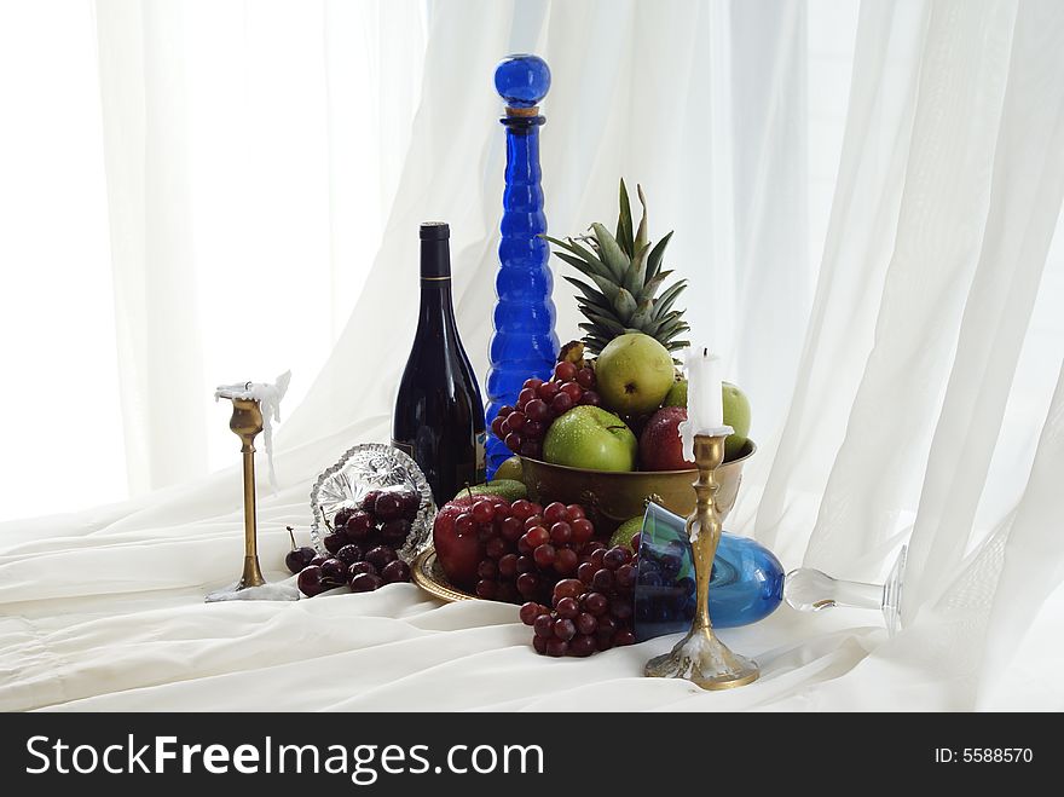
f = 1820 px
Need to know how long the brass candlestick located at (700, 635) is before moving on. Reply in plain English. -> About 0.7 feet.
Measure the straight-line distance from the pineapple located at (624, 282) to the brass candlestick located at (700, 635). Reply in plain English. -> approx 1.4 feet
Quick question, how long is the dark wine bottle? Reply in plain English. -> Maybe 1.0 feet.
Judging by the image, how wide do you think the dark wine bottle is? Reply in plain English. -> 0.3 feet or so.
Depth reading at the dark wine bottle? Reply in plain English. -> I'd say 6.3 feet.
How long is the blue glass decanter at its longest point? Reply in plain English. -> Estimated 1.5 feet.
